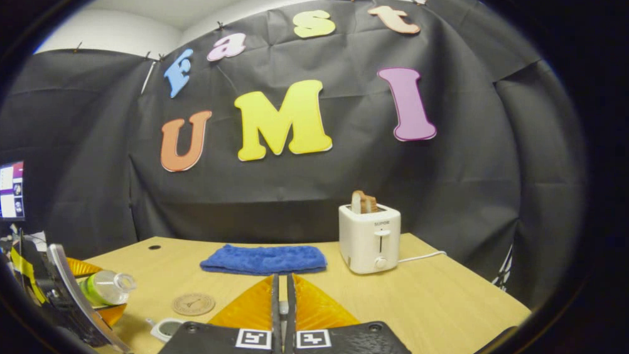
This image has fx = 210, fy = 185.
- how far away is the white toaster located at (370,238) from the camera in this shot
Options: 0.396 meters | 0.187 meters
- 0.396 meters
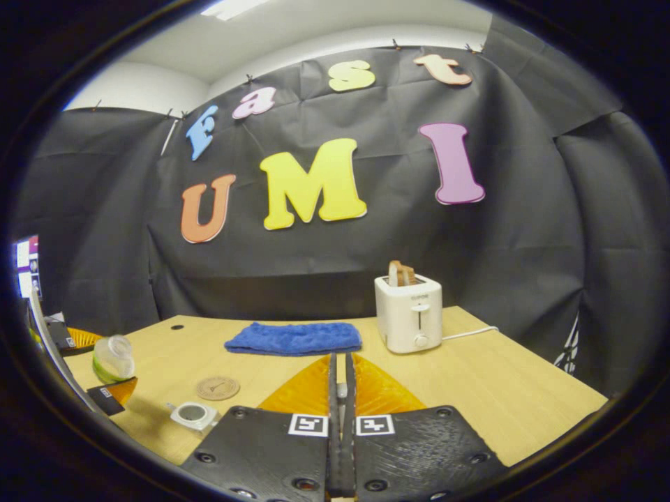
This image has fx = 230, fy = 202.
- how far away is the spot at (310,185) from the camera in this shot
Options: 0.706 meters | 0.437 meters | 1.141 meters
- 0.706 meters
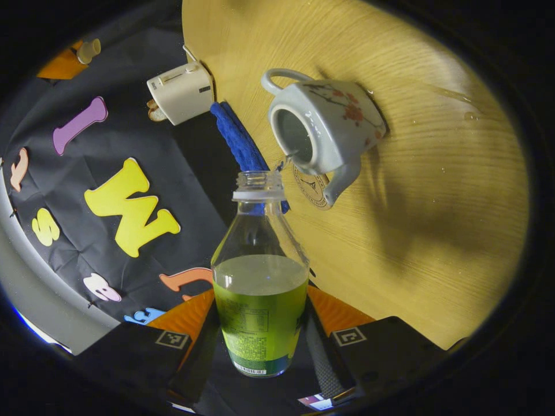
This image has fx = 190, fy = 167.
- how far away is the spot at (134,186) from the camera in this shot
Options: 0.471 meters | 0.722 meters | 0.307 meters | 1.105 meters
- 0.471 meters
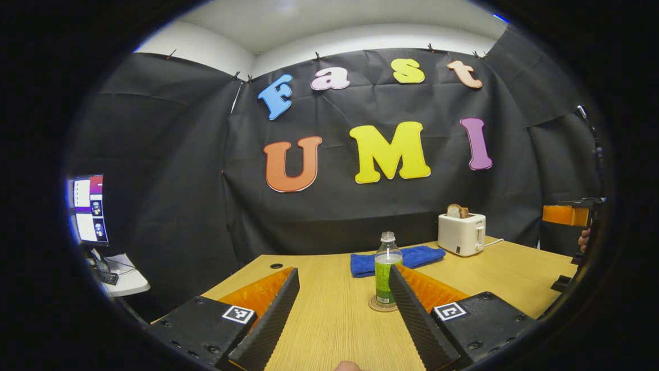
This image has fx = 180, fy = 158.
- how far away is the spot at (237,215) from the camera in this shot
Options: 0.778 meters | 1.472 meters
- 0.778 meters
